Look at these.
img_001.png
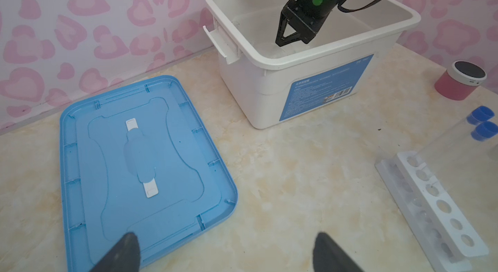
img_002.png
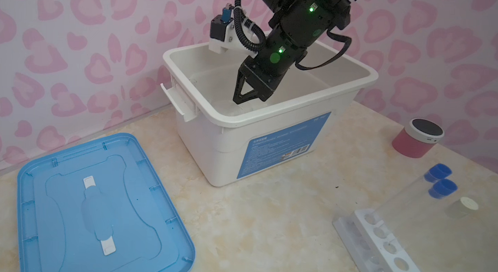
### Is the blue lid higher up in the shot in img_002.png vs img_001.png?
no

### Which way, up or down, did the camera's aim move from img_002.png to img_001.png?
down

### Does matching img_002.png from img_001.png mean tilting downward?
no

